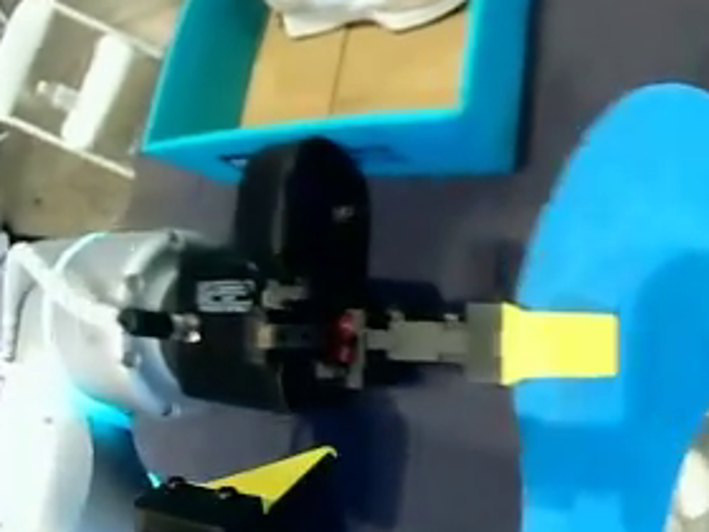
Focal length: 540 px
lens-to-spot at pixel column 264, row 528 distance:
8.6 cm
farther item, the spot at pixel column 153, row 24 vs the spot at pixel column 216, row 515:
The spot at pixel column 153, row 24
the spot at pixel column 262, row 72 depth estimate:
65.0 cm
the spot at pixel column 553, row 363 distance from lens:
16.3 cm
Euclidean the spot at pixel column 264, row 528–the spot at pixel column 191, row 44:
59.6 cm
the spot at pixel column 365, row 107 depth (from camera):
55.5 cm
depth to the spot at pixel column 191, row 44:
57.0 cm
